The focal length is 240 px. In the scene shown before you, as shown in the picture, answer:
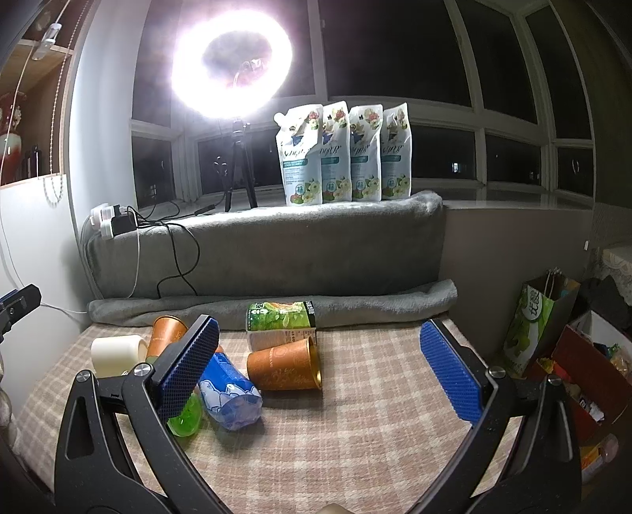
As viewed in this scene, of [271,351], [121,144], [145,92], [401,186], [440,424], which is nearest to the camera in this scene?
[440,424]

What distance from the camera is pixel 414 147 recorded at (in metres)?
1.078

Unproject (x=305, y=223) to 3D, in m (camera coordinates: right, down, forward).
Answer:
(-0.021, -0.043, 0.399)

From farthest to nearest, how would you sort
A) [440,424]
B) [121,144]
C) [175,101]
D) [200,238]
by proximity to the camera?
1. [175,101]
2. [121,144]
3. [200,238]
4. [440,424]

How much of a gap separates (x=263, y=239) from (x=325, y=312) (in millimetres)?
160

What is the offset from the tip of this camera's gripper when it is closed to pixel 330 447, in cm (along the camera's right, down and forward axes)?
(1.1, 16.7, 6.1)

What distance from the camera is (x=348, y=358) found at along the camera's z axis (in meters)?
0.327

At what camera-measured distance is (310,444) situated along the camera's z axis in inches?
7.68

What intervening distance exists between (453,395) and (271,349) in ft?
0.800

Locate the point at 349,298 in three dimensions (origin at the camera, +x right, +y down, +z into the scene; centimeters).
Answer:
(5.3, 8.0, 39.6)

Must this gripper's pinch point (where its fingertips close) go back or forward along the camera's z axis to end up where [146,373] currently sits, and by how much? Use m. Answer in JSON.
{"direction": "back", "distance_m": 0.070}

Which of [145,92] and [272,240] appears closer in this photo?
[272,240]

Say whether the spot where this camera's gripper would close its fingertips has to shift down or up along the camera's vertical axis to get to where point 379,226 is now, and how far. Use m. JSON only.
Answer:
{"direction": "up", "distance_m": 0.077}

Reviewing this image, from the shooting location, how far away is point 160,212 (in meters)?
0.815

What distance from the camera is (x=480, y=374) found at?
6.2 cm

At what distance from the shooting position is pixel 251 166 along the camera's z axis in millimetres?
477

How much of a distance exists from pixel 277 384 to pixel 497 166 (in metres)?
1.511

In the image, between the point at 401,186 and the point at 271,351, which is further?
the point at 401,186

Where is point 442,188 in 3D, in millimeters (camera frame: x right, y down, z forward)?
(643, -319, 1114)

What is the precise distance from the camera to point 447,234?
407 mm

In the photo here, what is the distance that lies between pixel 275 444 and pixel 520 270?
60.3 centimetres

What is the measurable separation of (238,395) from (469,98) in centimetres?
157.3

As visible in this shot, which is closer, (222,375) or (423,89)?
(222,375)

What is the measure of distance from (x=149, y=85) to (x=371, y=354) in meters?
1.255

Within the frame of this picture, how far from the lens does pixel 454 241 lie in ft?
1.350

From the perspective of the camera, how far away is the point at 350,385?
0.910ft

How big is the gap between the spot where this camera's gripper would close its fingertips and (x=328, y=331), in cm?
28.3
